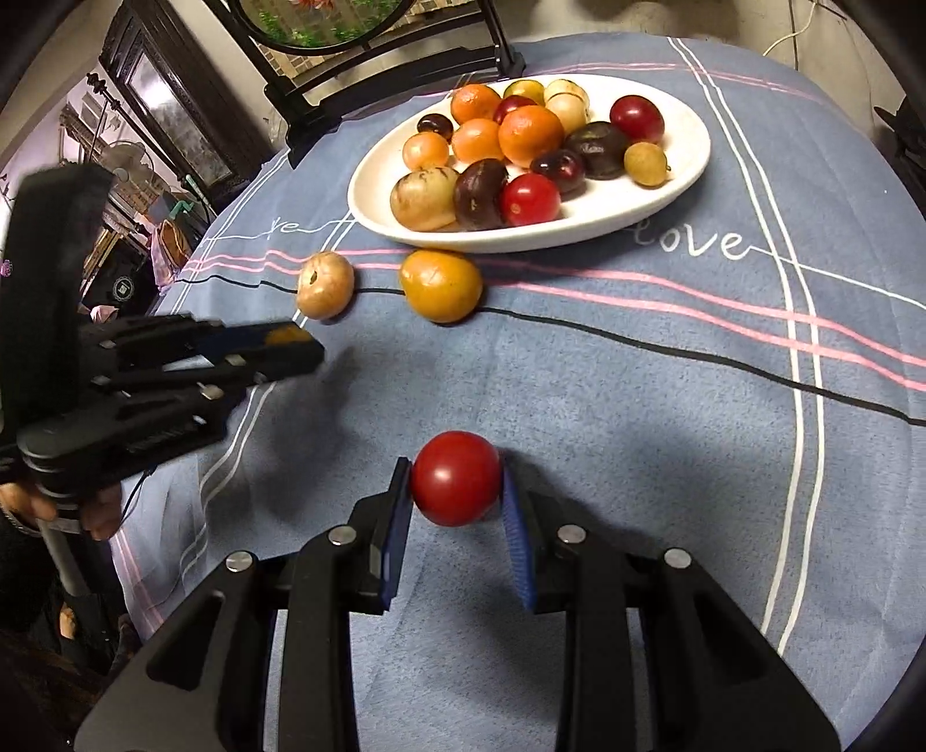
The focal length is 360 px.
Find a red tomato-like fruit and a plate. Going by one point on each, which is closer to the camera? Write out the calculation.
Red tomato-like fruit: at (458, 468), depth ≈ 10.5 cm
Plate: at (599, 217), depth ≈ 12.9 cm
Comparison: 10.5 < 12.9
Answer: red tomato-like fruit
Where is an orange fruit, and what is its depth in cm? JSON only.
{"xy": [532, 131], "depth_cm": 17.4}
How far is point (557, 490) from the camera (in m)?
0.128
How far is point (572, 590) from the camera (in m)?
0.063
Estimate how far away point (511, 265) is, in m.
0.186
